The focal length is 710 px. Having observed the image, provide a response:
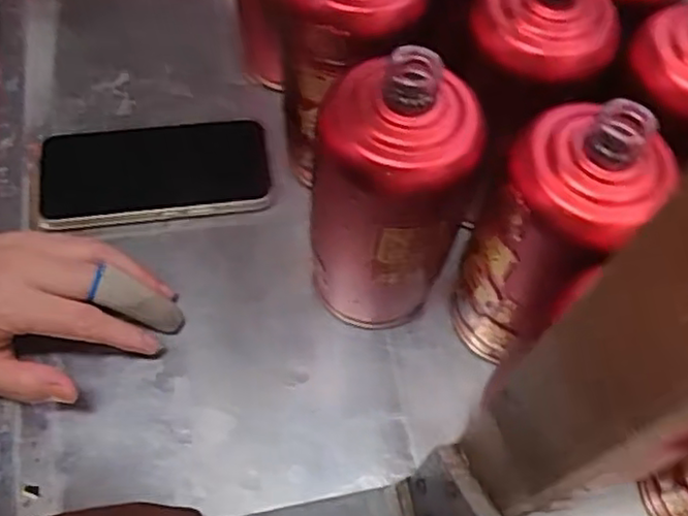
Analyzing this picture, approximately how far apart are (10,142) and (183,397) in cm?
21.7

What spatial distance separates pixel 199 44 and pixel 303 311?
0.232 meters

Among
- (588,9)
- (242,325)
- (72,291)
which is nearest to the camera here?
(588,9)

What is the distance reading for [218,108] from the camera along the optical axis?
1.721 ft

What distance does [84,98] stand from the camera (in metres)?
0.521

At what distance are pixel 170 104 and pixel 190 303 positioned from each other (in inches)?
6.53

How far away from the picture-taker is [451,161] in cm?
31.9

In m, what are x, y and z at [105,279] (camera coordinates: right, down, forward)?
(-0.136, 0.012, 0.407)

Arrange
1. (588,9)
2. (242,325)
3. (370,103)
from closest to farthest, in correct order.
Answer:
(370,103) < (588,9) < (242,325)

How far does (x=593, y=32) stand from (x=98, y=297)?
0.990 ft

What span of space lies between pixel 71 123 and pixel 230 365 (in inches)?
8.59

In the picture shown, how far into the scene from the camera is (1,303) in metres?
0.383

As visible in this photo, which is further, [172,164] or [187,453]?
[172,164]

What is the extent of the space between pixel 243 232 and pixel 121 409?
0.458ft

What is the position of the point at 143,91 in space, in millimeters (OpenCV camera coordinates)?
(-148, -123, 526)

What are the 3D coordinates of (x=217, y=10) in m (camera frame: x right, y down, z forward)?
(-0.100, -0.196, 0.566)

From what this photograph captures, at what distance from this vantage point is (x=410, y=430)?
16.63 inches

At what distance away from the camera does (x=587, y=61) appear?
0.365 m

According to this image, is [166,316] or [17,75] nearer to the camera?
[166,316]

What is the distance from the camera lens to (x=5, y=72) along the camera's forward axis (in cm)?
51.6

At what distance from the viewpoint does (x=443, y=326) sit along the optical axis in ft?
1.501

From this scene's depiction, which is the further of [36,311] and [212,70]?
[212,70]

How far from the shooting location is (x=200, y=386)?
42.7 cm
